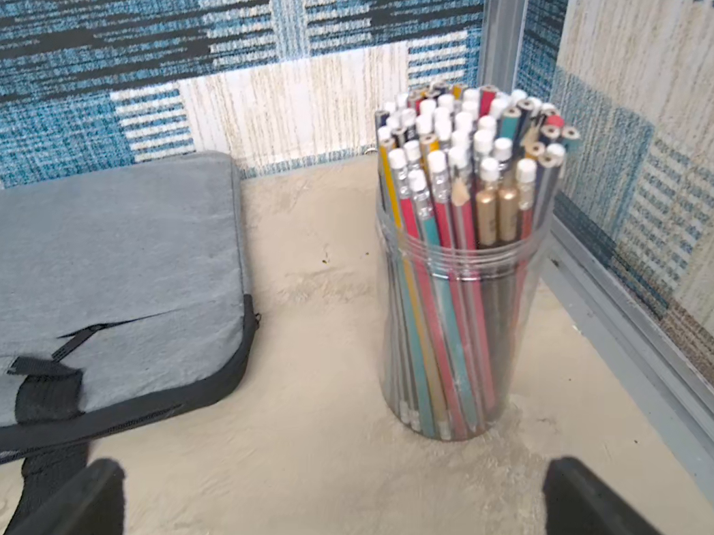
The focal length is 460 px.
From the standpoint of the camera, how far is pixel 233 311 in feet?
1.118

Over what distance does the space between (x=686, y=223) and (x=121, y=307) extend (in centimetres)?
43.5

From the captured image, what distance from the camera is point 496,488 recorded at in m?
0.284

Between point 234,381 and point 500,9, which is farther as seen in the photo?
point 500,9

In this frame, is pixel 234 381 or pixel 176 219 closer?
pixel 234 381

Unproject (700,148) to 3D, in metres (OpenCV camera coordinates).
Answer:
(0.239, -0.079, 0.328)

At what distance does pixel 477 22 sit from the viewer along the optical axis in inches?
20.08

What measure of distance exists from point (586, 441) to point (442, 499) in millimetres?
97

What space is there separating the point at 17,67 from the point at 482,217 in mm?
483

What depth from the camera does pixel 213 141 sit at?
1.715 ft

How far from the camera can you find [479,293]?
22.1 centimetres

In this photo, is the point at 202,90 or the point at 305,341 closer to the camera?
the point at 305,341

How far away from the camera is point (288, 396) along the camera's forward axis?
328 millimetres

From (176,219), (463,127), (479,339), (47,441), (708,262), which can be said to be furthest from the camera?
(176,219)

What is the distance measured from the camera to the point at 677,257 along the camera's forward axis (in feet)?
1.225

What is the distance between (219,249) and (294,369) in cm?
12.6

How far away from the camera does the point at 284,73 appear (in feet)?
1.628

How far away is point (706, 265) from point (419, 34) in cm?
34.2

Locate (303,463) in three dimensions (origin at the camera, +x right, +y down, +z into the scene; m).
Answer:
(-0.035, 0.113, 0.296)

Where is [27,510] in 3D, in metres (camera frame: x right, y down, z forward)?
(-0.201, 0.136, 0.280)

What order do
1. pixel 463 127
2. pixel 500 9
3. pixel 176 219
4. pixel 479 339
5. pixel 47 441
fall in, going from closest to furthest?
pixel 463 127 → pixel 479 339 → pixel 47 441 → pixel 176 219 → pixel 500 9

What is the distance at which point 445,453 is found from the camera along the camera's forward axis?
0.976 feet

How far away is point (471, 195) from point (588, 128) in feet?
1.025
